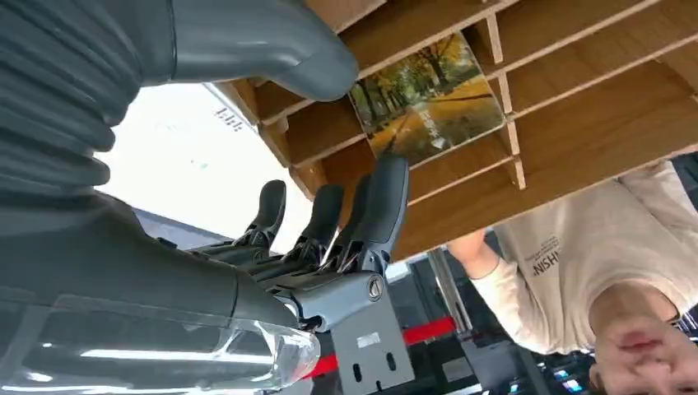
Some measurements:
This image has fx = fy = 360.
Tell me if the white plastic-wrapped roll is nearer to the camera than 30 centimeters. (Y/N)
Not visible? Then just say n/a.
n/a
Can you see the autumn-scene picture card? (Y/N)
Y.
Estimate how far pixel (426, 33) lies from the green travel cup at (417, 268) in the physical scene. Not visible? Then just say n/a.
n/a
